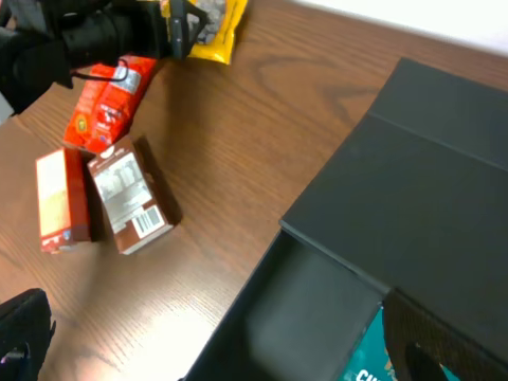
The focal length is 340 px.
Distance from the claw tips to the yellow plastic snack pouch at column 213, row 47 is estimated at 44.0 centimetres.
